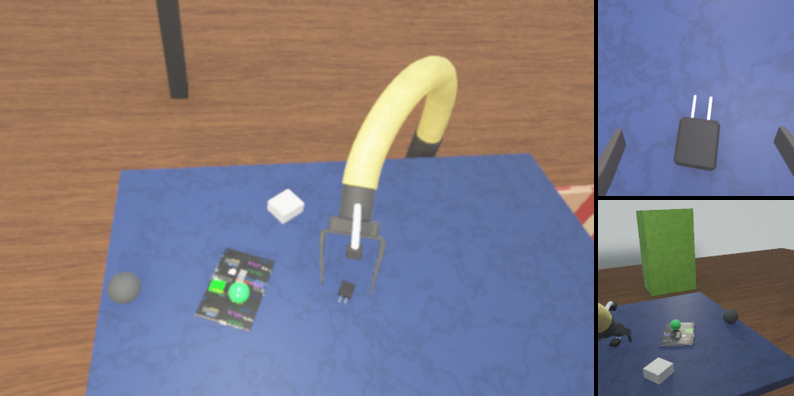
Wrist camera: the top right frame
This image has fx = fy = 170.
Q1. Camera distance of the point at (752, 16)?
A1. The depth is 163 mm.

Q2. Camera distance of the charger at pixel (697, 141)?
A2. The depth is 124 mm.

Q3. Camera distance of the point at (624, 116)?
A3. The depth is 150 mm.

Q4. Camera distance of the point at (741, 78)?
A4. The depth is 150 mm.

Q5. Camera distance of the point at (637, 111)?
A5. The depth is 150 mm.

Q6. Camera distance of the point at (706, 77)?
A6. The depth is 153 mm.

